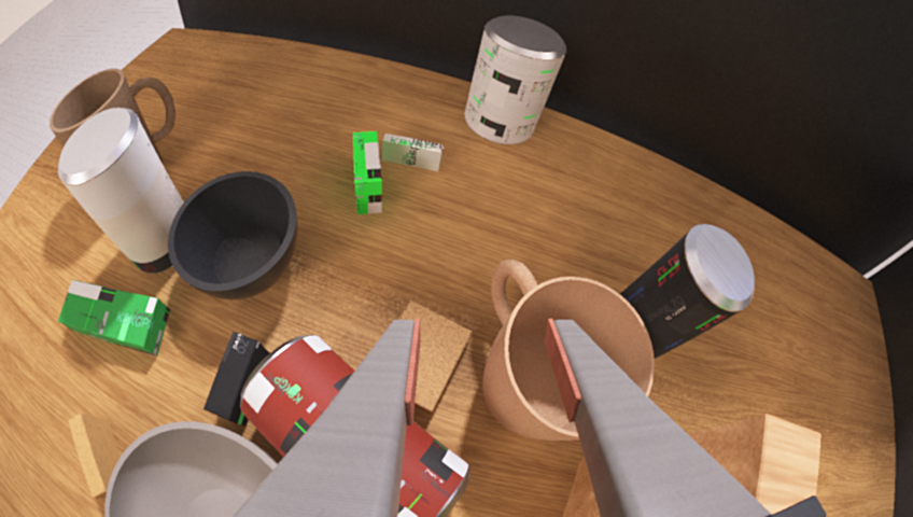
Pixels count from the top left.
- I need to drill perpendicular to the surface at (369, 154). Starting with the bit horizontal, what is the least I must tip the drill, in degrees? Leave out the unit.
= 90
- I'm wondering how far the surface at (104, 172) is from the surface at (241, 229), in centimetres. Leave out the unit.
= 12.5
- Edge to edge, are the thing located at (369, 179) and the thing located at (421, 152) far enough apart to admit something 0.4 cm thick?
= Yes
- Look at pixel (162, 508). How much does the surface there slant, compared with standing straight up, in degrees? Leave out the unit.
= 59
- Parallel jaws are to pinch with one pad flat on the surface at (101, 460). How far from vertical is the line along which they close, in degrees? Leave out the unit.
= 90
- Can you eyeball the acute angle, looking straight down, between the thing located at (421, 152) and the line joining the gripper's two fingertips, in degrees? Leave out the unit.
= 9
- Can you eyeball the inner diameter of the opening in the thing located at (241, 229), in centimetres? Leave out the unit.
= 8.5
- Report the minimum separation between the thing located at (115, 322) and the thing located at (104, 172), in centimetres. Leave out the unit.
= 2.5
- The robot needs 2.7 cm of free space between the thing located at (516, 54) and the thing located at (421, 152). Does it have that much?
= Yes
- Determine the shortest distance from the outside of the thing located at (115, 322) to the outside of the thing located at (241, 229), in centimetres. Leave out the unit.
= 3.3
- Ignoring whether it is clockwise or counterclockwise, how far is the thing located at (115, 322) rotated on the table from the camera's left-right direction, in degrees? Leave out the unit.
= 2
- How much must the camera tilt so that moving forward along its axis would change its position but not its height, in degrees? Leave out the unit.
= 59
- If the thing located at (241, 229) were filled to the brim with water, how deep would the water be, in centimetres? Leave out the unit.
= 4.3
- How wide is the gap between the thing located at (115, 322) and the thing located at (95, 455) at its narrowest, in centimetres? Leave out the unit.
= 5.9
